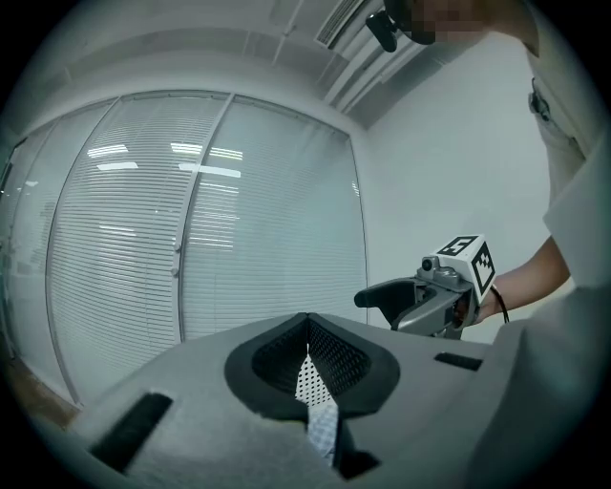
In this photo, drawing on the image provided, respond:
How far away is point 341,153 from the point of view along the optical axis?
1.078 metres

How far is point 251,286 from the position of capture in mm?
652

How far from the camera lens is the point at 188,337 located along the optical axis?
487 millimetres

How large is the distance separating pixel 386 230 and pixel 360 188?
40.5 cm

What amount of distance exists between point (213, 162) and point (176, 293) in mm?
690

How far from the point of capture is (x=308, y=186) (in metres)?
0.879

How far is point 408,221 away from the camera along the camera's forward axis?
94.2 centimetres

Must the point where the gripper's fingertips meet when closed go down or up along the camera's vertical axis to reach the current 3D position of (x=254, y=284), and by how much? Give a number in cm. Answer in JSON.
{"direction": "down", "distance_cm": 14.6}

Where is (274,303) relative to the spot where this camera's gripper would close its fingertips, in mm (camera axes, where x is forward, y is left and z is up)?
(572, 169, -249)

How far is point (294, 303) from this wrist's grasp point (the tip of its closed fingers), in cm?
67.1

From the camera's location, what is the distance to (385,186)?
1.134 metres

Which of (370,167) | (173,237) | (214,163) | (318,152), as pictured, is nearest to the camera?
(173,237)

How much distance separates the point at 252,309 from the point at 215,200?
575 millimetres

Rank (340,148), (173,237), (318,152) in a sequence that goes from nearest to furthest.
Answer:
(173,237)
(318,152)
(340,148)

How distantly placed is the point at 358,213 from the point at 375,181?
44.6cm

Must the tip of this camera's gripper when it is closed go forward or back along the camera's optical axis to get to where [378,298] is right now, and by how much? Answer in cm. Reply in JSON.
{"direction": "forward", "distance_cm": 9.9}

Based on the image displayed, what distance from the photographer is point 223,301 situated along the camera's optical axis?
58.8 cm

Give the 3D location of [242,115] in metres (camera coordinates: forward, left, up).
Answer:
(0.769, 0.450, 0.908)

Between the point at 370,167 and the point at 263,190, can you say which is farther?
the point at 370,167

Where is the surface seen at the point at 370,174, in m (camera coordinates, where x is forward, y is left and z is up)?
(1.172, -0.584, 0.625)

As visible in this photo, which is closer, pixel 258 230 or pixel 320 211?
pixel 258 230

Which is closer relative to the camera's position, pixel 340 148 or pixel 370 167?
pixel 340 148

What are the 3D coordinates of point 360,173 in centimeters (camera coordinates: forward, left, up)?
(110.9, -45.5, 59.1)

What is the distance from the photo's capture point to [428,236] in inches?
31.62

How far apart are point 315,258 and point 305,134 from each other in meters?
0.943

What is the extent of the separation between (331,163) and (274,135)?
0.464 meters

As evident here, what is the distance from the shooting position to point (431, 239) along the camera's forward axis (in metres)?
0.780
